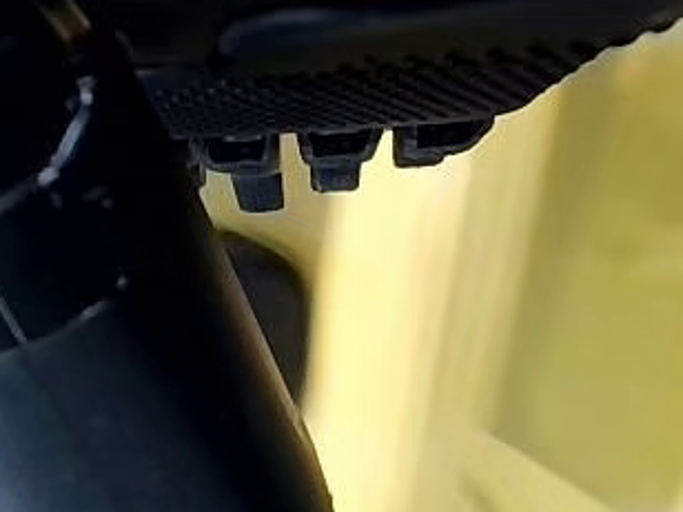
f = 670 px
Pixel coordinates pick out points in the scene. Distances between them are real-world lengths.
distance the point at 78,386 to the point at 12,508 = 18 millimeters
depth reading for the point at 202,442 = 64 millimeters
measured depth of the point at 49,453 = 58 millimeters
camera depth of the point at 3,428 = 57 millimeters
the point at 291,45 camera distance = 70 millimeters
